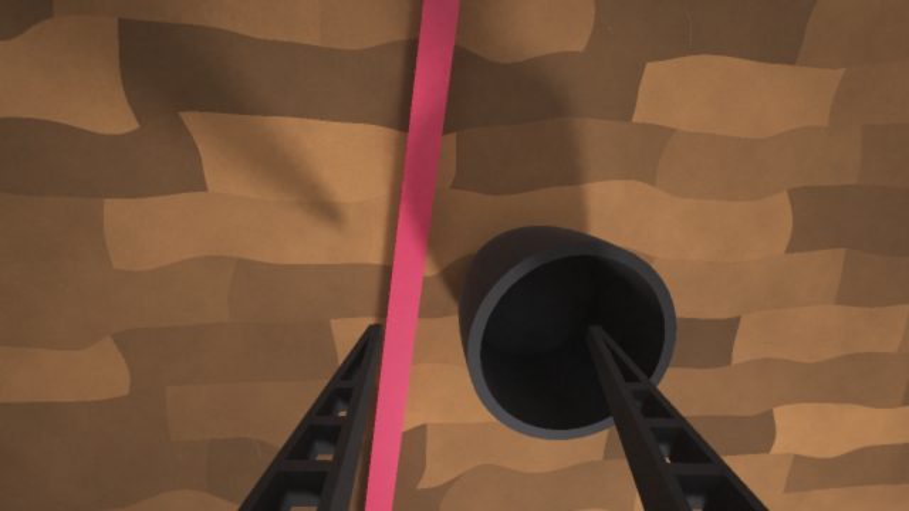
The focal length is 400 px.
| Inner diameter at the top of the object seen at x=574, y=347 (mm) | 57 mm |
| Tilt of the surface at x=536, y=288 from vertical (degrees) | 90° |
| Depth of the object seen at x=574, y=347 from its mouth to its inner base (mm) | 42 mm |
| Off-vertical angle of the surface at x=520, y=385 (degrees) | 4° |
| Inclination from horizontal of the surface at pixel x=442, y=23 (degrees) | 0° |
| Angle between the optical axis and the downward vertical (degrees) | 16° |
